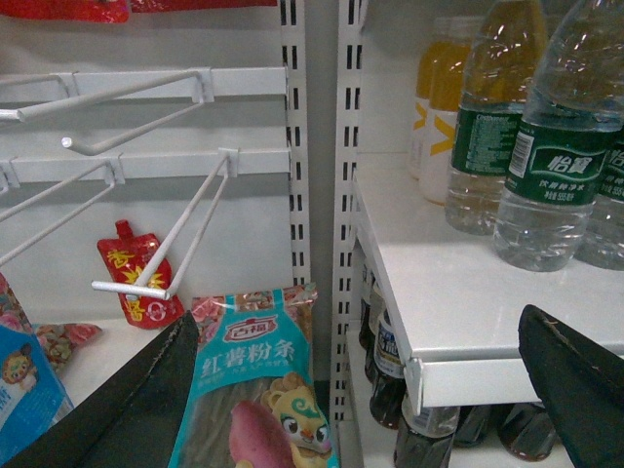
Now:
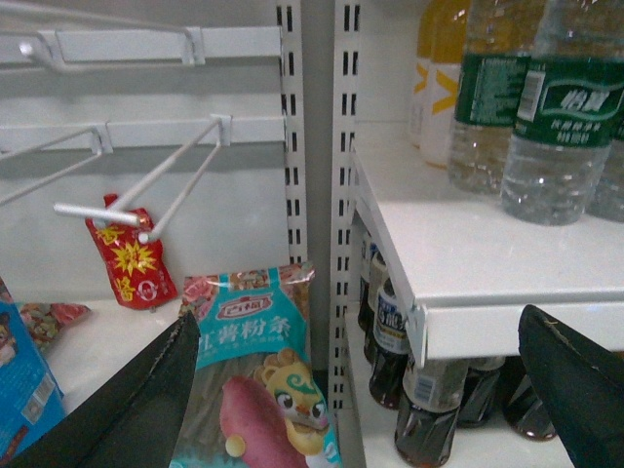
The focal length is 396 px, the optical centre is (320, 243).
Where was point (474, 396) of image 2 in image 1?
[469, 418]
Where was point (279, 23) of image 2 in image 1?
[284, 63]
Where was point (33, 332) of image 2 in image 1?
[49, 355]
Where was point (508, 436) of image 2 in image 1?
[502, 456]
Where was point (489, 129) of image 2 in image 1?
[483, 177]
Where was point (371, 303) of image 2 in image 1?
[372, 327]
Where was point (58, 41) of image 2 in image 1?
[74, 82]
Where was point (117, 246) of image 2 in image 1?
[128, 269]
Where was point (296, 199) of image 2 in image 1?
[300, 224]
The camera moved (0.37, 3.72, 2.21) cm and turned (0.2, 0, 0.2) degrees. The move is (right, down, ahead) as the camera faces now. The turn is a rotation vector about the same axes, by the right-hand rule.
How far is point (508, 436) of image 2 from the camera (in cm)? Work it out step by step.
In image 1: (502, 456)
Lens distortion: small
Without the rotation = (502, 456) rotated by (-0.2, 0, -0.2) degrees = (503, 457)
Disparity in y = 457 - 436 = 21 px
Pixels from centre = 457 - 243 = 214 px
Depth = (focal length * move down - pixels from centre * move ahead) / disparity = (396 * 3.72 - 214 * 2.21) / 21 = (1473.12 - 472.94) / 21 = 1000.18 / 21 = 47.6 cm
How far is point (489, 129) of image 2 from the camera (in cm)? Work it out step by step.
In image 1: (483, 177)
Lens distortion: small
Without the rotation = (483, 177) rotated by (-0.2, 0, -0.2) degrees = (483, 178)
Disparity in y = 178 - 129 = 49 px
Pixels from centre = 178 - 243 = -65 px
Depth = (focal length * move down - pixels from centre * move ahead) / disparity = (396 * 3.72 - (-65) * 2.21) / 49 = (1473.12 - (-143.65)) / 49 = 1616.77 / 49 = 33.0 cm
